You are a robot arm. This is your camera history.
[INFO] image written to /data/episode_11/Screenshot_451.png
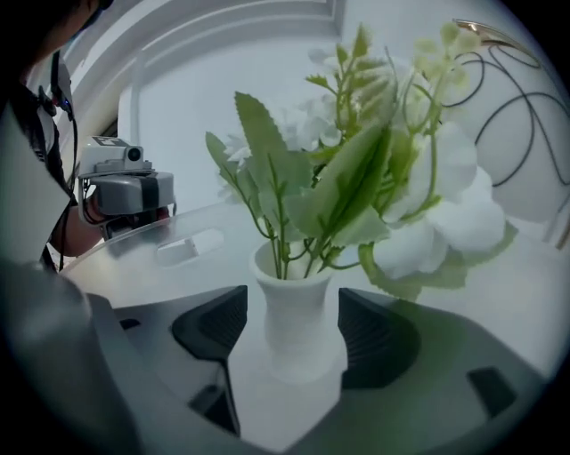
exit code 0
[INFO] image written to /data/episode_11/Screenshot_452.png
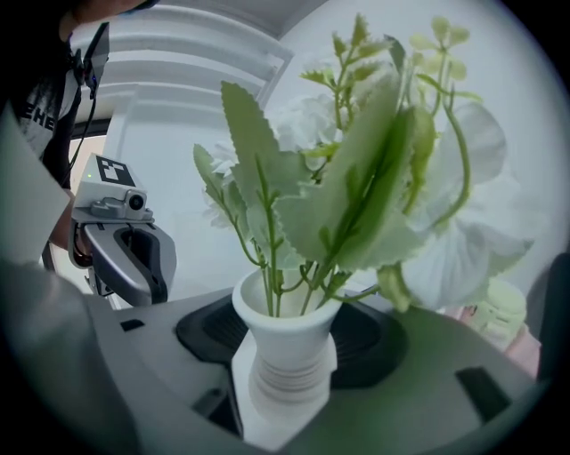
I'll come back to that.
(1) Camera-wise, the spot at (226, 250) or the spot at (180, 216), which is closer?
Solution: It looks like the spot at (226, 250) is nearer.
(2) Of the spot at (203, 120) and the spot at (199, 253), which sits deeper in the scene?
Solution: I'd go with the spot at (203, 120).
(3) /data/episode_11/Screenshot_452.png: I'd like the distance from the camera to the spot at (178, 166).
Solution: That's 0.680 meters.
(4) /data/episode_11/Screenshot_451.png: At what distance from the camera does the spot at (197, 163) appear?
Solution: The camera is 0.422 meters from the spot at (197, 163).
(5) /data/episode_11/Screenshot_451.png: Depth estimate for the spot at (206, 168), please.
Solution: It's about 0.433 meters away.
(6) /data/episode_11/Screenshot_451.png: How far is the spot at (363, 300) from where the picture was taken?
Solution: 0.057 meters or so.
